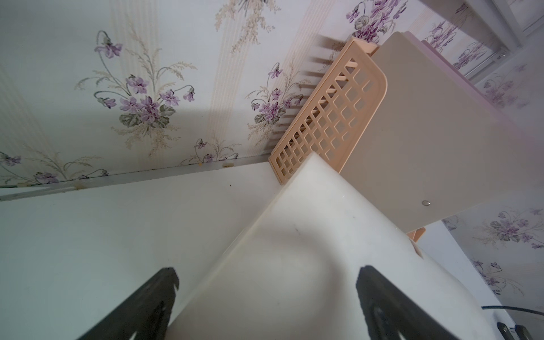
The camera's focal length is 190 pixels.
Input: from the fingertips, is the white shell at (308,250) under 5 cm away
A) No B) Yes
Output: B)
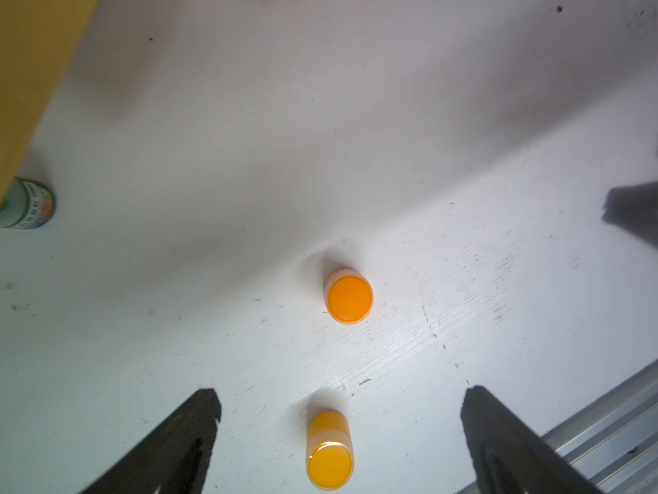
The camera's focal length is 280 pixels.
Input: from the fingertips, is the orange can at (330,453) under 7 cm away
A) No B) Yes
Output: A)
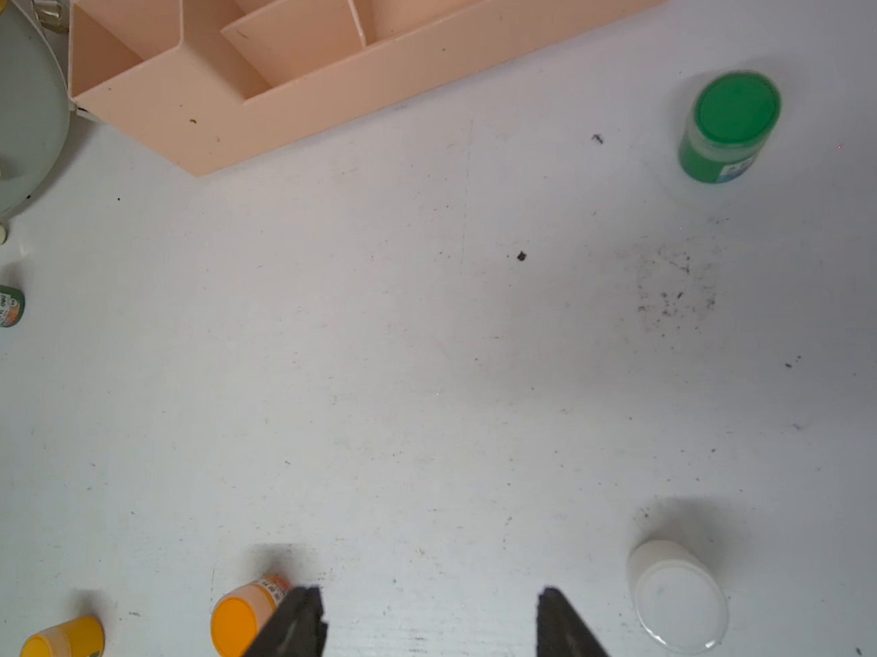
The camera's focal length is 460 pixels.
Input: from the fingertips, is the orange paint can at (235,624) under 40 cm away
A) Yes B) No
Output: A)
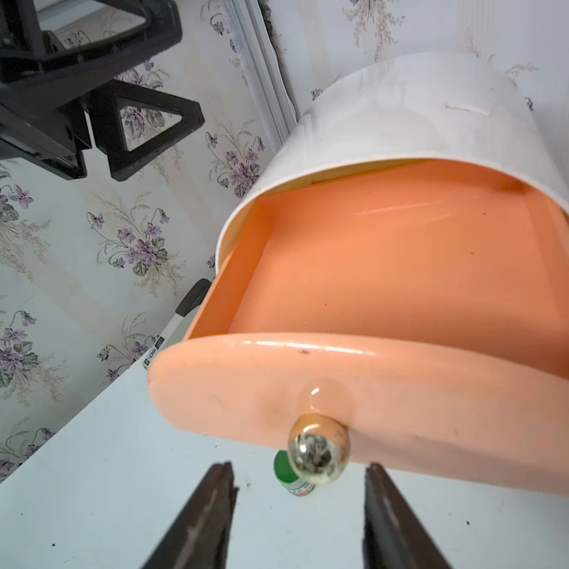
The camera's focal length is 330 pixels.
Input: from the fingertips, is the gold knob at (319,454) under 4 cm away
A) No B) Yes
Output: B)
